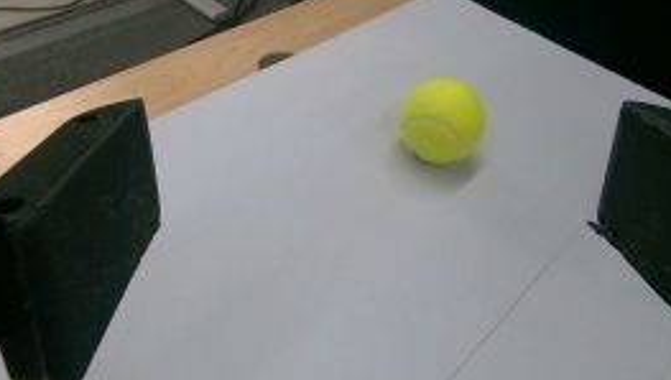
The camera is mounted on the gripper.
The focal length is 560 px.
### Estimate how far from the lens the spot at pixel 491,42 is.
0.60 metres

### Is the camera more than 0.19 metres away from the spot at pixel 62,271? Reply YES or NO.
NO

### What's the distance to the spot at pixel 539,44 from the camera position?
0.61 metres

